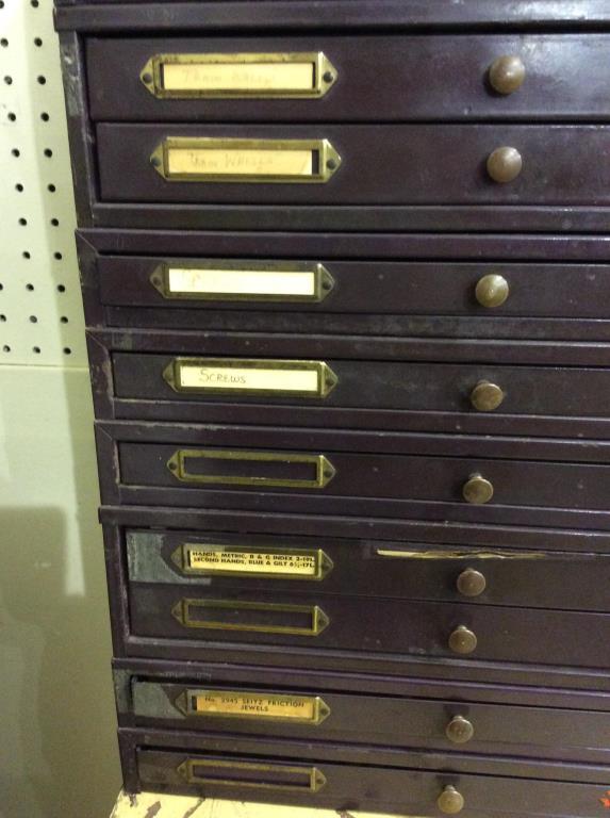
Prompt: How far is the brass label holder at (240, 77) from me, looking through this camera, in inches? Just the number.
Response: 15.9

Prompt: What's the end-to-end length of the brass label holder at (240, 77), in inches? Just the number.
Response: 3.2

